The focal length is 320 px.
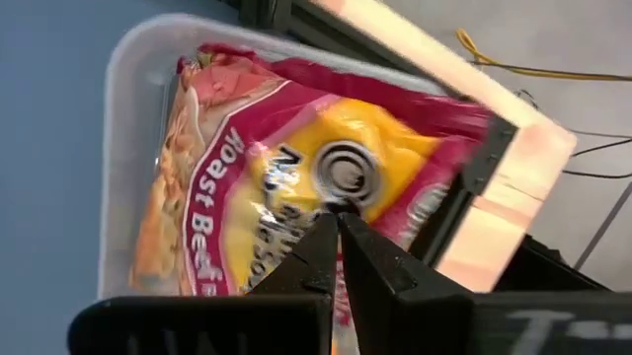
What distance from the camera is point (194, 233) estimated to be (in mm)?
137

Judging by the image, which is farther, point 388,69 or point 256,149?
point 388,69

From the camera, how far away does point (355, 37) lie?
0.645ft

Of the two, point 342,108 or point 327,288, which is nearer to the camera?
point 327,288

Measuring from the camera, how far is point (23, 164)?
174 mm

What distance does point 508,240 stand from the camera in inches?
12.91

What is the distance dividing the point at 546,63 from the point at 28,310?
1.466m

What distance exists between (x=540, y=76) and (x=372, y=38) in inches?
50.28

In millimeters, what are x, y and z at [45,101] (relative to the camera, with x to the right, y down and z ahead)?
(-142, -40, 168)

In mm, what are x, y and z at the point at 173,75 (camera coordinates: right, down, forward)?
(-80, -58, 182)

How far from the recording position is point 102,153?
184 mm

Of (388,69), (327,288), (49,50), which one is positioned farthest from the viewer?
(388,69)

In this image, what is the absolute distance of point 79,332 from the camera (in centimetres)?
3.6

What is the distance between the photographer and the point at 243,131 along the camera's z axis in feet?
0.436

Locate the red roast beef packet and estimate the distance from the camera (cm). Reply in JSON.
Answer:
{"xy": [286, 169], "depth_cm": 13.4}

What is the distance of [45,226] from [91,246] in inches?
1.03

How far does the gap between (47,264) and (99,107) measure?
103 mm

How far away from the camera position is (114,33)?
16.7cm
